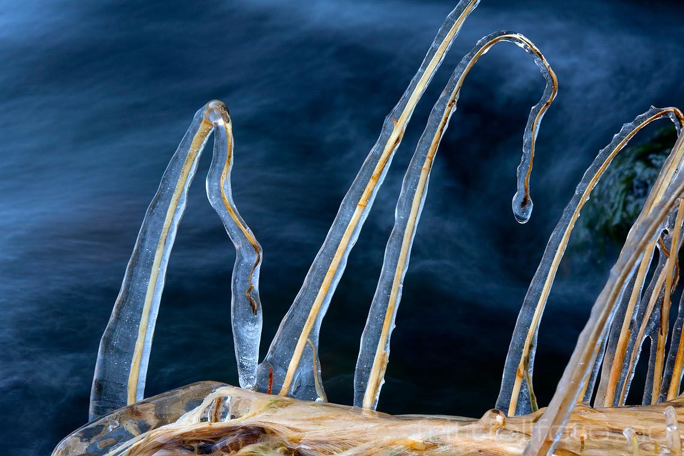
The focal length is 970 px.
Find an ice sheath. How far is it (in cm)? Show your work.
Position in the image: (416, 201)
Endpoints: (353, 403), (521, 37)
Apparent size = √((521 − 353)² + (403 − 37)²) = 403 px
Actual size ≈ 20.0 cm
Depth = focal length × actual size ÷ apparent size = 970 × 20.0 ÷ 403 = 48.1 cm
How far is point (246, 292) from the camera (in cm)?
46.9
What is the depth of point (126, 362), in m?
0.47
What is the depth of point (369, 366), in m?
0.48
